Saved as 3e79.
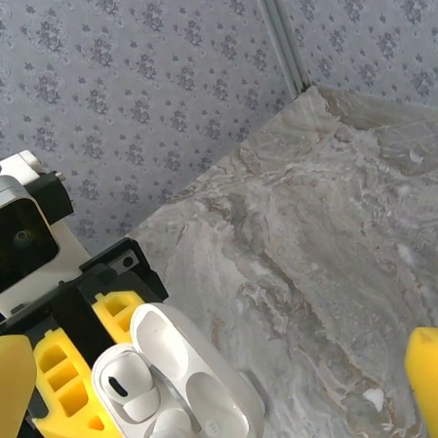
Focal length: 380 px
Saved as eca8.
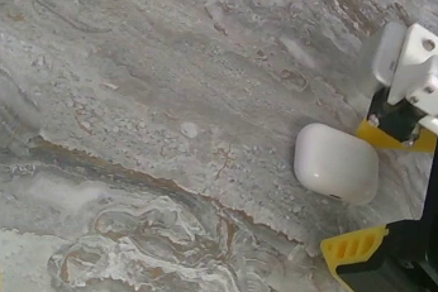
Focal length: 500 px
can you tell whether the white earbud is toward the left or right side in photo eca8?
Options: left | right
right
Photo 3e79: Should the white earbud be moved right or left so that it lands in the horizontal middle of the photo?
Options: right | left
right
